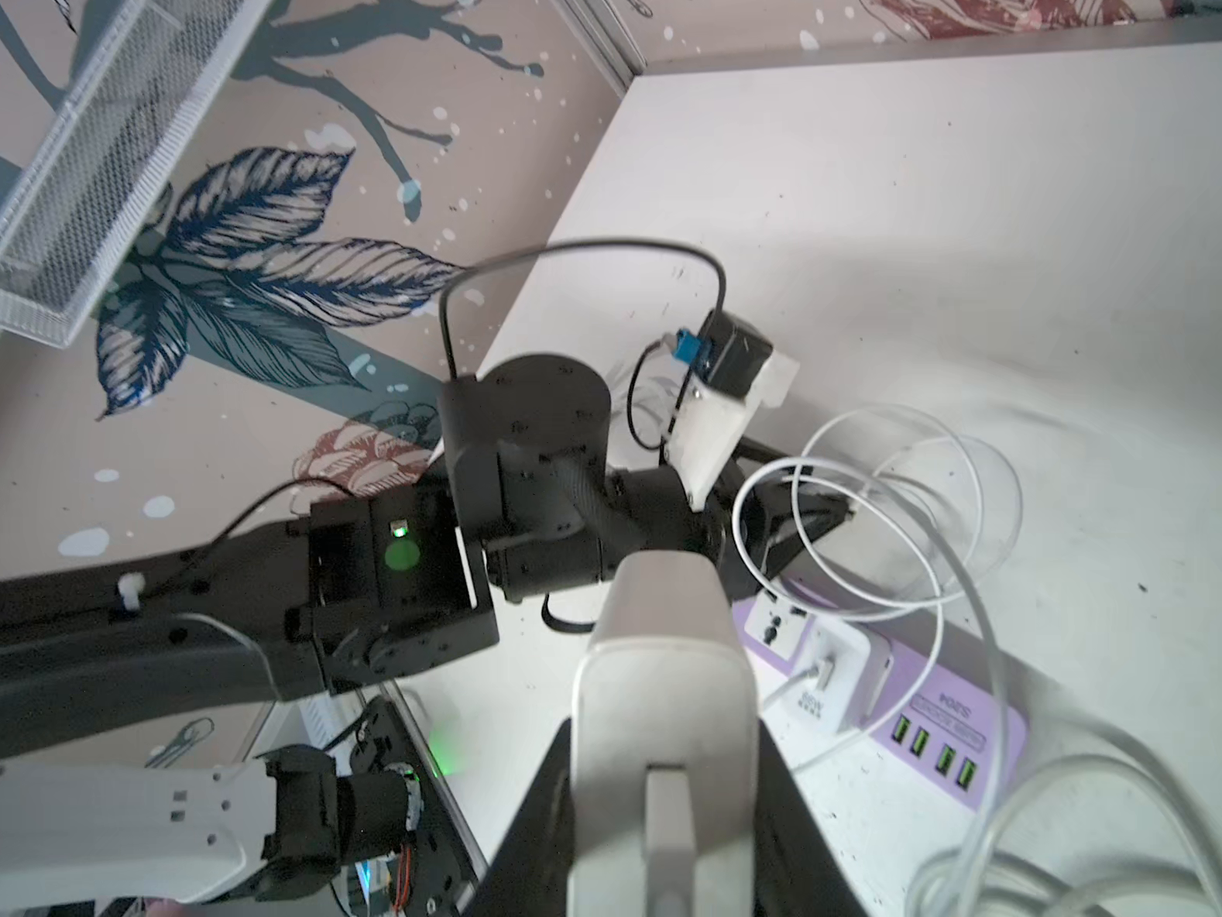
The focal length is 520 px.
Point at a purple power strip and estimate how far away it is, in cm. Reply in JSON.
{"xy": [951, 709], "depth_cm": 25.8}
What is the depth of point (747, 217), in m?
0.476
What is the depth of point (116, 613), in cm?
20.3
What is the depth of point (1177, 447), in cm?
26.5
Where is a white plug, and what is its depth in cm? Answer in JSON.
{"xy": [847, 650], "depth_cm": 24.6}
